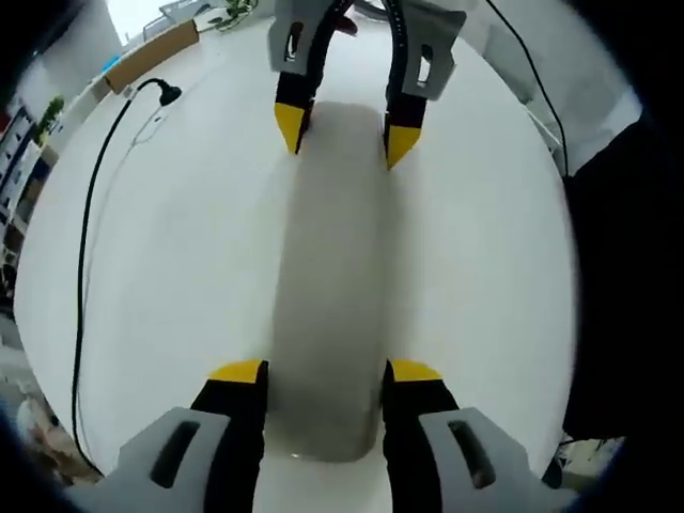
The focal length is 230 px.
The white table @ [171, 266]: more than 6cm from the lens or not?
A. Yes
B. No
A
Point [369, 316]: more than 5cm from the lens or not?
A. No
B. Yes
B
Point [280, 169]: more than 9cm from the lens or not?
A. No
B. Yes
B
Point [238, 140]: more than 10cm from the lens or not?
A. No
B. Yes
B
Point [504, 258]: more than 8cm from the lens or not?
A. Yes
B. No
A
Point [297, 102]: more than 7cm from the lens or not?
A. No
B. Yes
B
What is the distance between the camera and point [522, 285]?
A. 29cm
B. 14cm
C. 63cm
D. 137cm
B
